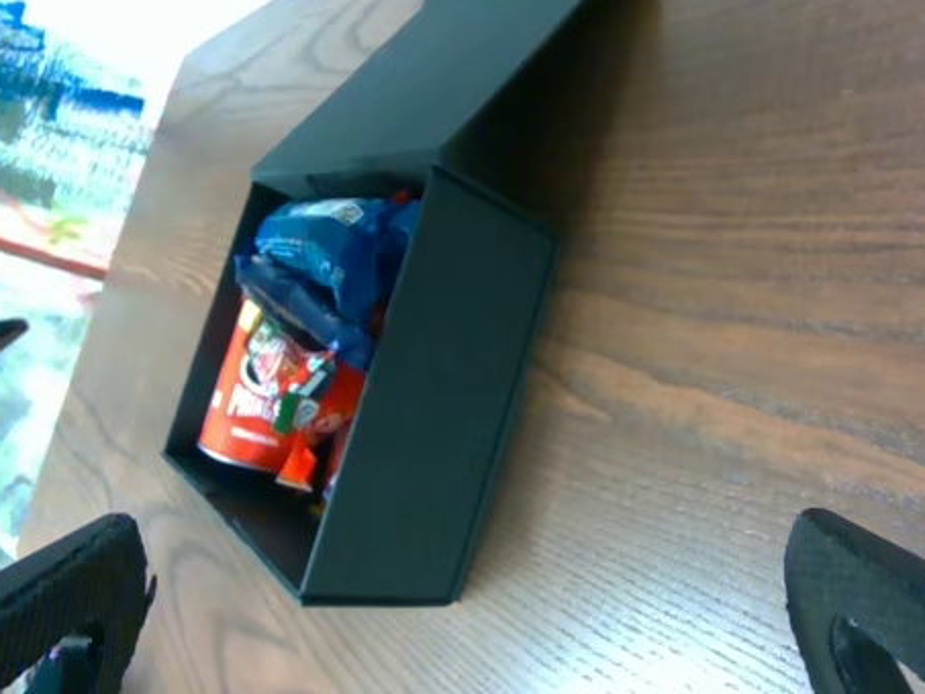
[request] In a photo editor, should I drag the blue snack packet near (335, 237) left or right to bring it horizontally closer to the lid near (499, 3)?
[reply] right
[request] If you trim the photo inward from its left edge, which gets cut off first, the blue snack packet near (335, 237) or the lid near (499, 3)?
[reply] the blue snack packet
